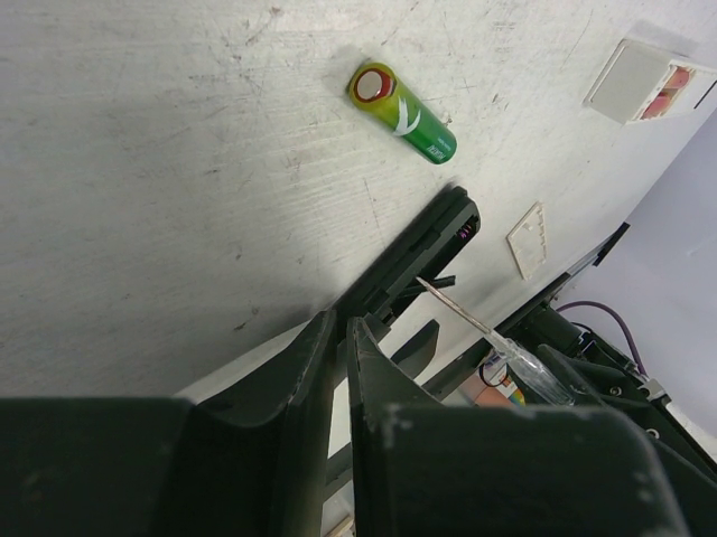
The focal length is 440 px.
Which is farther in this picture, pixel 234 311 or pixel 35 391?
pixel 234 311

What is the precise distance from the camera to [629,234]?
722 millimetres

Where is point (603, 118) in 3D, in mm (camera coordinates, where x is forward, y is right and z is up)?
(241, 136, 86)

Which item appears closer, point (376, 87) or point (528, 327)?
point (376, 87)

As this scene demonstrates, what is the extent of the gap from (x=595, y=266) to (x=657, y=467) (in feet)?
2.782

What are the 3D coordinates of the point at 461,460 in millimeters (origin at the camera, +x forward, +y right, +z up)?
(31, 7, -13)

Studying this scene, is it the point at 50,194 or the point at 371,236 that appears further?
the point at 371,236

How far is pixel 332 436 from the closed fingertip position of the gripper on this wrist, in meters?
0.166

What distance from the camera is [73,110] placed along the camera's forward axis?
0.198 feet

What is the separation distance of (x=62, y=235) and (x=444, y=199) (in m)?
0.122

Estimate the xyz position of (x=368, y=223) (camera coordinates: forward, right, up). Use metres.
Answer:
(0.138, 0.004, 0.016)

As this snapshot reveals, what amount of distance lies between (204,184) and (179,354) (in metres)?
0.052

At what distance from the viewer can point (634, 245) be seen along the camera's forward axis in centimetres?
72.2

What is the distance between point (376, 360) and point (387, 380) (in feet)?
0.041

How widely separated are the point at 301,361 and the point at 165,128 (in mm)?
56

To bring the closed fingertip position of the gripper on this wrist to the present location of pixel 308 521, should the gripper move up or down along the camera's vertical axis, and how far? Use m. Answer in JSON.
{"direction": "down", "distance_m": 0.040}

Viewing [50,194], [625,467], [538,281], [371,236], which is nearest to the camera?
[625,467]

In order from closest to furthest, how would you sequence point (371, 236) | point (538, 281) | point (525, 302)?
point (371, 236) < point (538, 281) < point (525, 302)

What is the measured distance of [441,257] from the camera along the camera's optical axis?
0.176 m

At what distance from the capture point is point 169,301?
0.324 feet

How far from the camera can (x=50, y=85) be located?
2.23 inches

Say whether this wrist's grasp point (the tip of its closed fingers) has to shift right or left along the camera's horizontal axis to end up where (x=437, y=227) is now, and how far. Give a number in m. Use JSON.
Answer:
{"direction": "right", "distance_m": 0.034}

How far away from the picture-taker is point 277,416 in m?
0.065

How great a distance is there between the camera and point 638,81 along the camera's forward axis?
0.185m

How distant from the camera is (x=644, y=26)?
7.58 inches

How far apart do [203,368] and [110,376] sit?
29 mm

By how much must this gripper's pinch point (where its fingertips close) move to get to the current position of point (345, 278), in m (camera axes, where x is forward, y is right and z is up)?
(0.002, 0.001, 0.016)
